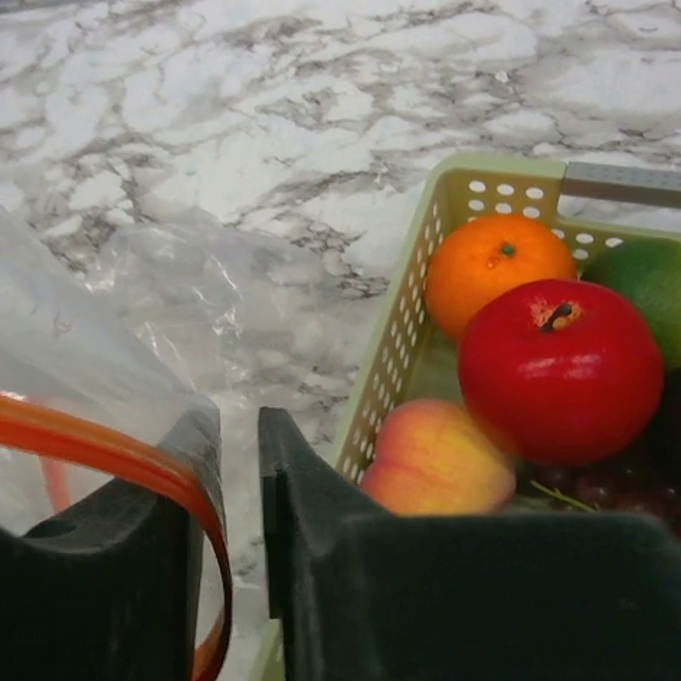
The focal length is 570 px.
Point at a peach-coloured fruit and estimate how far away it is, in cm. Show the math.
Location: (435, 467)
Endpoints: (375, 457), (504, 457)
Size in the image = 504 - 375 = 129 px
Real size: about 5.8 cm
Depth = focal length * real size / size in the image = 570 * 5.8 / 129 = 25.6 cm
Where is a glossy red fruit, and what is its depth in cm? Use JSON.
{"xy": [560, 356], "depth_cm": 21.9}
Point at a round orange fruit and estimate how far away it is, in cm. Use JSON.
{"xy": [495, 252], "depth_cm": 28.1}
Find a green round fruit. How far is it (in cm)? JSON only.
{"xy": [665, 277], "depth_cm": 25.0}
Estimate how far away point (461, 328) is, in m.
0.296
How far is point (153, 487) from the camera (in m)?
0.090
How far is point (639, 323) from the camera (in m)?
0.225
